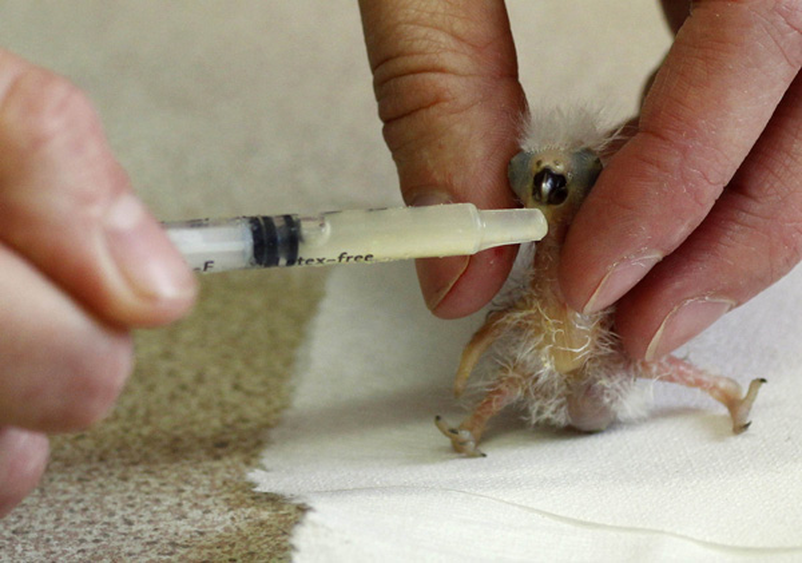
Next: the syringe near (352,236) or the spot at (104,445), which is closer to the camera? the syringe near (352,236)
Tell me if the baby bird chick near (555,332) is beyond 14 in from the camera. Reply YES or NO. NO
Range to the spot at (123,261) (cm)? roughly 16.7 cm
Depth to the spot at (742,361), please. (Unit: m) roughly 0.270 m
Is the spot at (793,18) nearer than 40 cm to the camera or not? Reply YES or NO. YES
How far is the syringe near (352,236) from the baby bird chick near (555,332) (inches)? roughly 2.3 in
